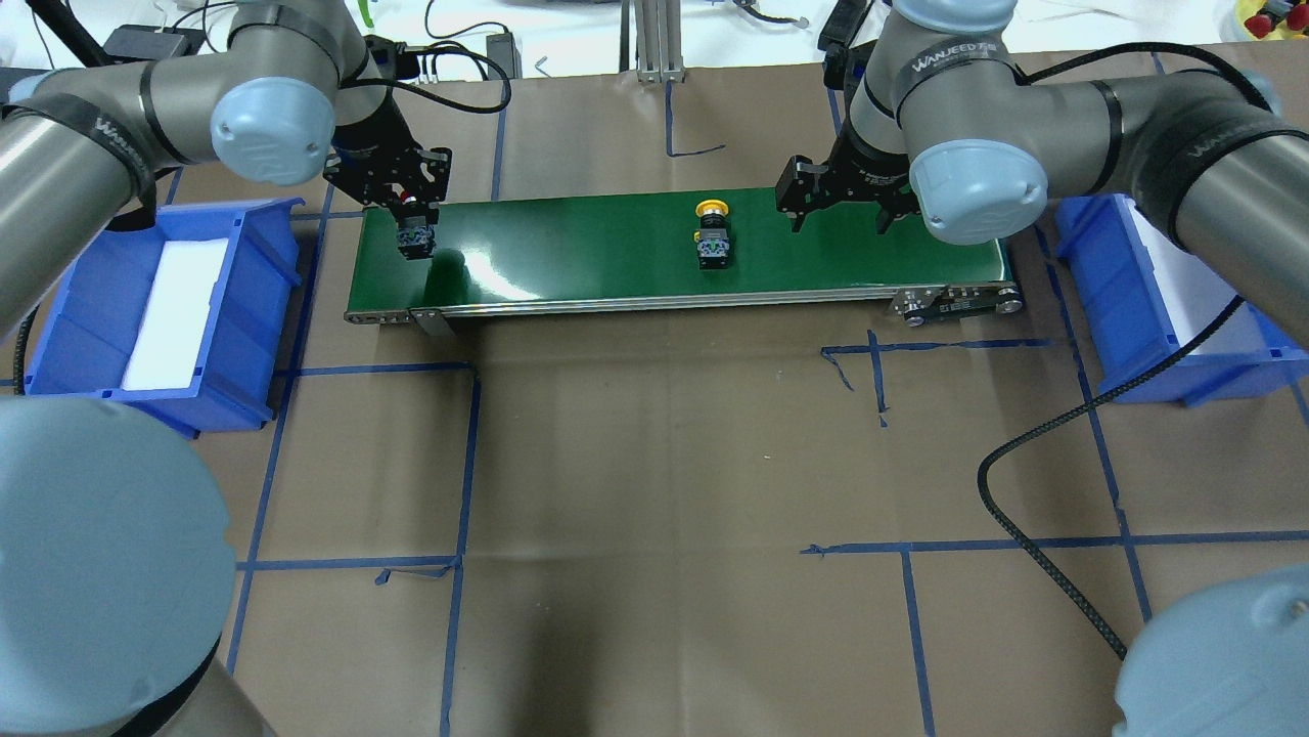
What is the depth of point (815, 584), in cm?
76.7
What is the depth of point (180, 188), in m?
1.040
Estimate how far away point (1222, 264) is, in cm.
39.1
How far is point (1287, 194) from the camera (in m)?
0.360
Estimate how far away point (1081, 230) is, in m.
0.856
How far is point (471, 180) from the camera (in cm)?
102.2
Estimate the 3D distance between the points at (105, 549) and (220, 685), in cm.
12.2
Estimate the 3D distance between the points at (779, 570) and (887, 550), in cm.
11.9
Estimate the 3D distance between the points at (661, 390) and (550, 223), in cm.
25.2
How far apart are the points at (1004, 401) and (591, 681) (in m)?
0.562
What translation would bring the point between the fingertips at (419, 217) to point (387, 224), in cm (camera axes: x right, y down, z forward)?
-6.5, -0.6, 7.1
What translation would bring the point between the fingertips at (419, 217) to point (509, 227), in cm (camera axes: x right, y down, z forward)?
9.2, -0.1, 6.4
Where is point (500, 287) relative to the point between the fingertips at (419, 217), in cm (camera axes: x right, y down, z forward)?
8.9, 7.8, 2.7
